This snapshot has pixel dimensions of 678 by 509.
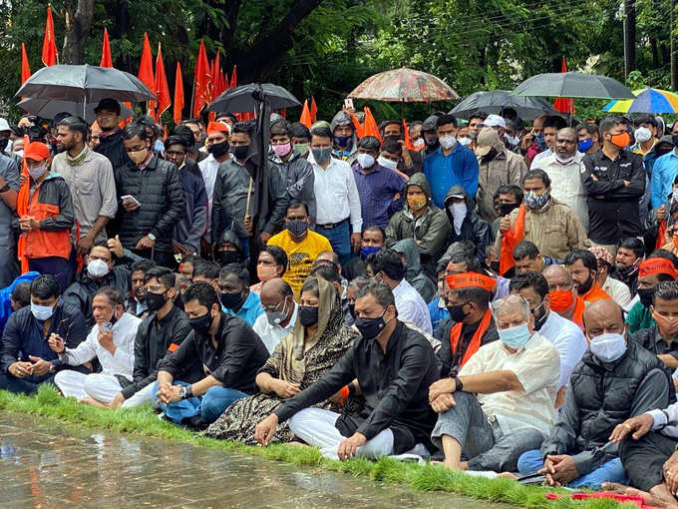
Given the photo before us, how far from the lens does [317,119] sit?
97.1 ft

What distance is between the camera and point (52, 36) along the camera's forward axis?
1691 cm

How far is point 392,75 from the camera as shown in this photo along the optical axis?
16141 mm

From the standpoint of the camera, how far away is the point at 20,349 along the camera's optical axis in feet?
38.2

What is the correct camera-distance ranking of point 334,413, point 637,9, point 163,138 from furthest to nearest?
point 637,9 → point 163,138 → point 334,413

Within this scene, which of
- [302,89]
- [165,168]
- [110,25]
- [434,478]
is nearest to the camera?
[434,478]

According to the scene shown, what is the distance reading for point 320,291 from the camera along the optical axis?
31.1ft

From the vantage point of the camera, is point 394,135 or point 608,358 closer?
point 608,358

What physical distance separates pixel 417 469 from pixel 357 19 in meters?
20.4

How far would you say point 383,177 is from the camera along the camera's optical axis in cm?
1348

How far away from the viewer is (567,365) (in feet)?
29.8

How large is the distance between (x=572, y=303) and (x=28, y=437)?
4.65 metres

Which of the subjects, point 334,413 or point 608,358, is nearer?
point 608,358

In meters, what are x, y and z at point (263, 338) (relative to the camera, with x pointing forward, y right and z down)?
(10.65, -0.68, 0.76)

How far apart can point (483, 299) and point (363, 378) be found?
48.7 inches

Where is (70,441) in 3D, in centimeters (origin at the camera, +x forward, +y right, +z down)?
(934, -213, 148)

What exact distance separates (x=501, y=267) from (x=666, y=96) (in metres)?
7.66

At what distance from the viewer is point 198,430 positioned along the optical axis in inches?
390

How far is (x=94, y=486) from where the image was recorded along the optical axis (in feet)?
25.8

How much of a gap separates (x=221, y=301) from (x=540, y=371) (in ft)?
12.4

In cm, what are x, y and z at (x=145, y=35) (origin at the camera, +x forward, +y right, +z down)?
(1844, -304, -343)

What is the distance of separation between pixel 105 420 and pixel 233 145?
4.17 m

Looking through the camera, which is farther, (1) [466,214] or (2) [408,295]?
(1) [466,214]
